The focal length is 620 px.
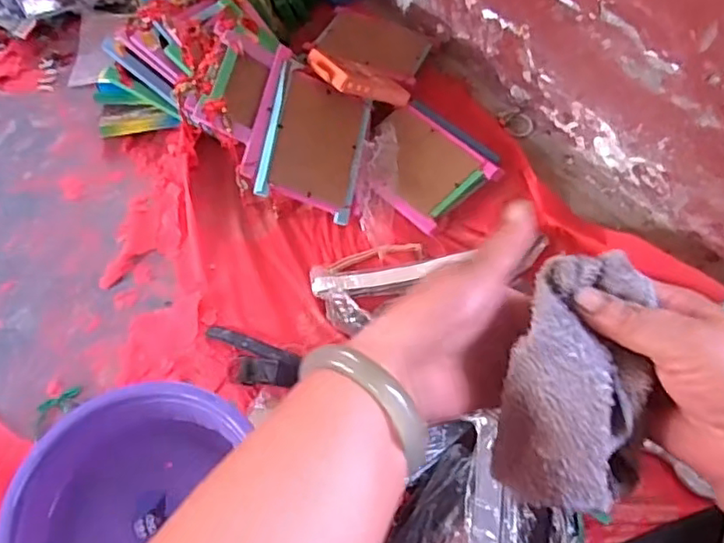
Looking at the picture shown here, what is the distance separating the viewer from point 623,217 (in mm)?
1030

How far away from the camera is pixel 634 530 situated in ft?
2.386

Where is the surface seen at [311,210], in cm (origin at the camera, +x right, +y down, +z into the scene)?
(-8.1, -9.8, 100.2)

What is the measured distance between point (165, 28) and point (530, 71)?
606mm

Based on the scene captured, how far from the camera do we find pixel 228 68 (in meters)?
0.946

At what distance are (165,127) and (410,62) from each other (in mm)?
460

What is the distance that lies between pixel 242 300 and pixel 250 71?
353 millimetres

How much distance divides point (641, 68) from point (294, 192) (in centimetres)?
51.7

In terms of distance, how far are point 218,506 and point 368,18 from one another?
3.589 ft

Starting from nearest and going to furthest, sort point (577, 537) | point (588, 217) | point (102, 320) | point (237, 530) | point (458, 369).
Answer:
point (237, 530) → point (458, 369) → point (577, 537) → point (102, 320) → point (588, 217)

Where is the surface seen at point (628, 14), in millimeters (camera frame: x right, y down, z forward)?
(354, -342, 829)

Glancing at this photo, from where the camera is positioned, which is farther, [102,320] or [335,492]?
[102,320]

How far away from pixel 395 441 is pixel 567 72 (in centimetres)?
85.2

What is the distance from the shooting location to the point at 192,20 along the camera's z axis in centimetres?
102.9

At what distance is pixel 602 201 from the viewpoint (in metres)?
1.022

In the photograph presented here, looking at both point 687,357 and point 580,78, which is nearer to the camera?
point 687,357

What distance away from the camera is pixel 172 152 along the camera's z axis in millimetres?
1069

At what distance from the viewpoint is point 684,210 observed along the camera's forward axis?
0.941 m

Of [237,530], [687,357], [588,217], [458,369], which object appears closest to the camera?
[237,530]

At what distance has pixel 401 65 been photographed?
1149 mm

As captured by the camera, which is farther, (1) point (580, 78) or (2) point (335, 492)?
(1) point (580, 78)

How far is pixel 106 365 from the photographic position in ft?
2.780

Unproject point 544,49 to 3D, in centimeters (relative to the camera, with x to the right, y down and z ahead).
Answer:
(29.1, -35.4, 99.4)
